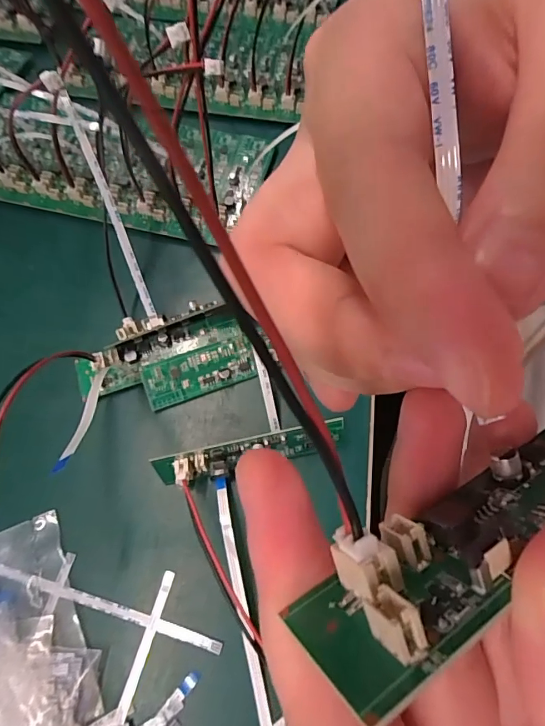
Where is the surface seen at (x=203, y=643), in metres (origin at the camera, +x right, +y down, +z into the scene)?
(-0.028, 0.111, 0.181)

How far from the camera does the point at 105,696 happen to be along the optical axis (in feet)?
0.580

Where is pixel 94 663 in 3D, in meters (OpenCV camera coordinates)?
(-0.069, 0.116, 0.178)

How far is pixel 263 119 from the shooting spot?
281mm

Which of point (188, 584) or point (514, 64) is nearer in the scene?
point (514, 64)

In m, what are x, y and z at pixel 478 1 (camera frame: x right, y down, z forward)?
(0.037, -0.065, 0.076)

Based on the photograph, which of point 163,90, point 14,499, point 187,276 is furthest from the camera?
point 163,90

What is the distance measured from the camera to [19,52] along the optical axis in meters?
0.309

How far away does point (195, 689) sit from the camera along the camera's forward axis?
0.571 feet

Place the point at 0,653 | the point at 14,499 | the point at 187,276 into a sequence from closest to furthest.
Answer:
the point at 0,653 → the point at 14,499 → the point at 187,276

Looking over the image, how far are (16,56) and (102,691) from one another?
38.3 centimetres

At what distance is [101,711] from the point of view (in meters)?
0.174

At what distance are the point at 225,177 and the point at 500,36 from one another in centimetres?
20.3

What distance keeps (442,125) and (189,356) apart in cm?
16.3

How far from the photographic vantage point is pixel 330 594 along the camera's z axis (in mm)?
65

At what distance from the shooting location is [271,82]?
28.9cm

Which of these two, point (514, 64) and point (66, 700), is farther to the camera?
point (66, 700)

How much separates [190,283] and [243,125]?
0.120 meters

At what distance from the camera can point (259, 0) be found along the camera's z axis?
31.6 centimetres

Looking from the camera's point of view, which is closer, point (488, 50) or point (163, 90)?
point (488, 50)

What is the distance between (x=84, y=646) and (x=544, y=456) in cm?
18.3

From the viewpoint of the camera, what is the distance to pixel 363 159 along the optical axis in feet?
0.223

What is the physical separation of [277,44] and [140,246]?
0.181 meters
